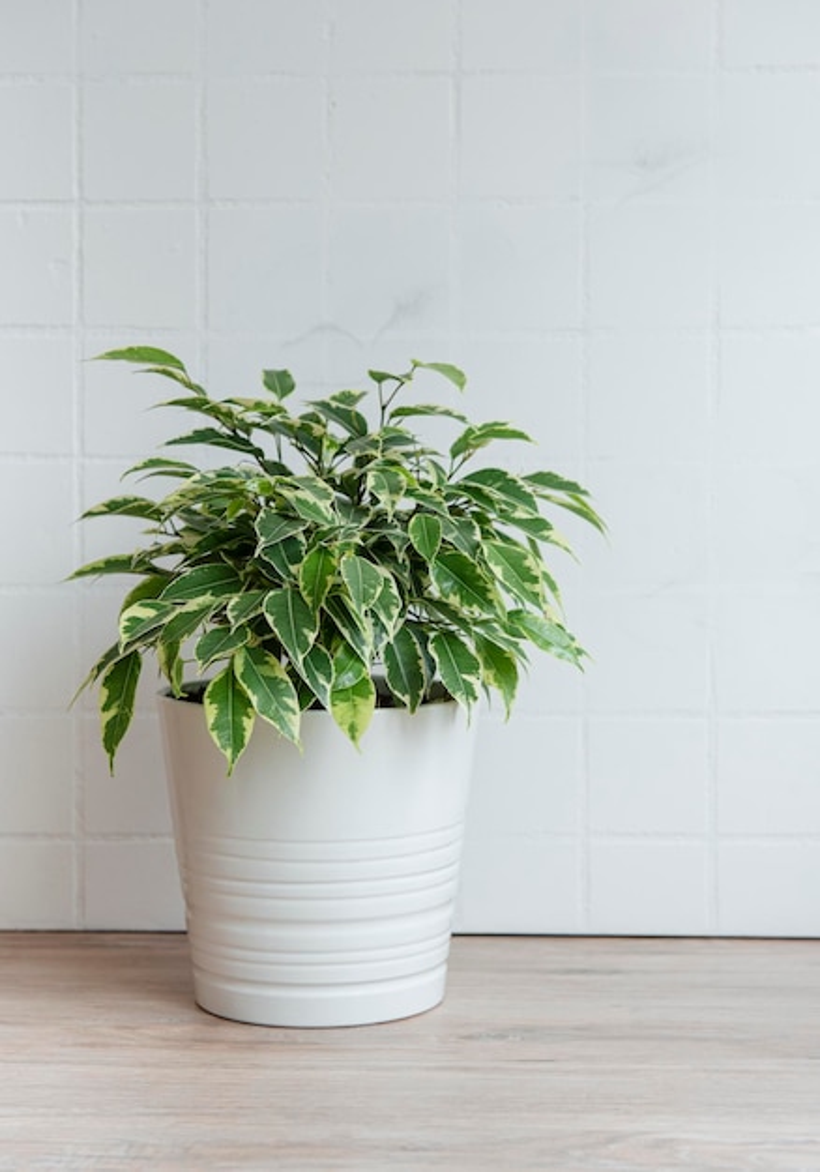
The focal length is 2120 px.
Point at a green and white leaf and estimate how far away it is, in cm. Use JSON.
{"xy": [229, 716], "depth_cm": 90.9}
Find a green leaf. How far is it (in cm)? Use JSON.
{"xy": [118, 701], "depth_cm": 96.8}
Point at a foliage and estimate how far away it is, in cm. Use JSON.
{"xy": [328, 560], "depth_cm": 91.4}
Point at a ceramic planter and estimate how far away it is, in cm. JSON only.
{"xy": [321, 864], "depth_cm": 94.5}
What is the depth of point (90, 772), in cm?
111.8
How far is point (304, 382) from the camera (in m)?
1.099
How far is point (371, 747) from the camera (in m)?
0.944
